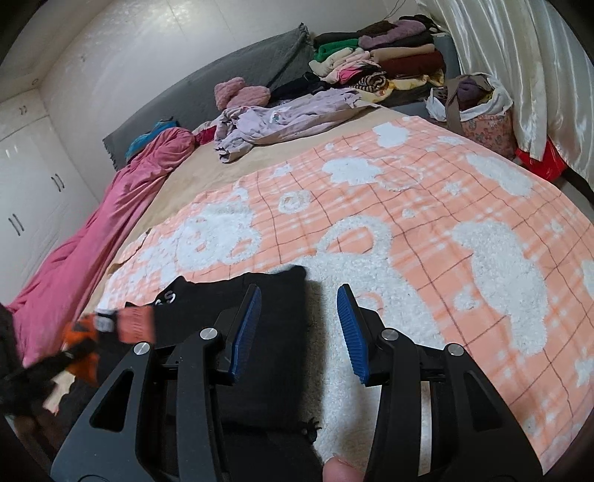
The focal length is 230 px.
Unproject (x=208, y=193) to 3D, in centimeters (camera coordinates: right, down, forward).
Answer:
(-24.1, -11.7, 59.0)

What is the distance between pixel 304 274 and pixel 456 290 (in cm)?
16.7

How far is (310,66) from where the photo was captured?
4.824ft

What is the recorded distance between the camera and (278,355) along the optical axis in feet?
0.62

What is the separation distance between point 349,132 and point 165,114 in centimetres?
181.5

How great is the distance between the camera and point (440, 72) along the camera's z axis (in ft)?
3.39

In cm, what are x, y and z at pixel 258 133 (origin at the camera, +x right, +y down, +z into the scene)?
(-13.9, -37.4, 76.4)

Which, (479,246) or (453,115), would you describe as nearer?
(479,246)

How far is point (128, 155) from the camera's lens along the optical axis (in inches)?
60.08

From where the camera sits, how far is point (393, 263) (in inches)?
9.00

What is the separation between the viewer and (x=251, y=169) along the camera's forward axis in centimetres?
62.3

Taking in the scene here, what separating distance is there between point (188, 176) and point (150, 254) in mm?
539

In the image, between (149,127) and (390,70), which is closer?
(390,70)

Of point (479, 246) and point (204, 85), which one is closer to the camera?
point (479, 246)

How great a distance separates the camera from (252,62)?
4.736ft

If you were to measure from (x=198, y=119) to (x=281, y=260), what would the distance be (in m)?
1.84

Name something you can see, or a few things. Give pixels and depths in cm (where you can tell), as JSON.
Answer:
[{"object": "pink blanket", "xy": [93, 237]}, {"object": "orange cuff", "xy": [82, 334]}, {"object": "black garment", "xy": [267, 334], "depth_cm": 20.8}, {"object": "crumpled lilac garment", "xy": [275, 122], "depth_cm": 80.1}, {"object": "bag", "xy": [479, 111]}]

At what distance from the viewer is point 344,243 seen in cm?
28.1
